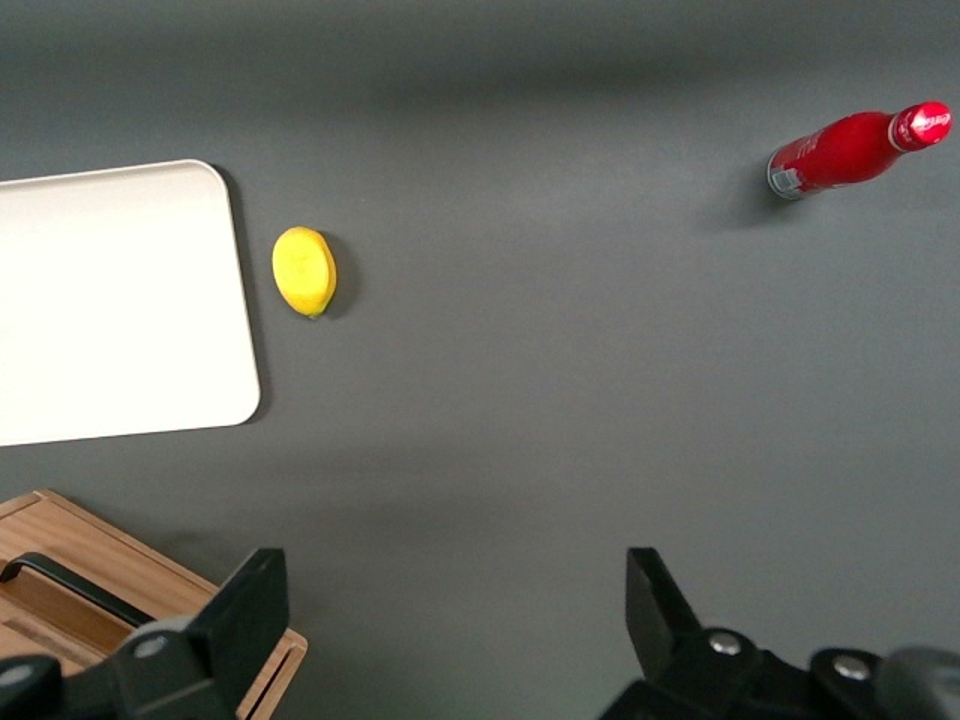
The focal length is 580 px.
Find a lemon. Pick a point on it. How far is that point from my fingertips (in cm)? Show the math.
Where the fingertips would meet: pixel (450, 559), depth: about 15.5 cm
Lemon: pixel (305, 270), depth: about 54.3 cm
Forward = object depth - fingertip depth = 54.3 - 15.5 = 38.8 cm
Right of the fingertips: about -16.2 cm
Down from the fingertips: about -13.8 cm
Distance = sqrt(forward^2 + right^2 + down^2) = sqrt(38.8^2 + (-16.2)^2 + (-13.8)^2) = 44.3 cm
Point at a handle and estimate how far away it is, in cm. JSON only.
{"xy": [35, 561], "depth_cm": 50.5}
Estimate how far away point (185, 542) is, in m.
0.632
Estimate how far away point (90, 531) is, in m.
0.610
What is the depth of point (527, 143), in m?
0.555
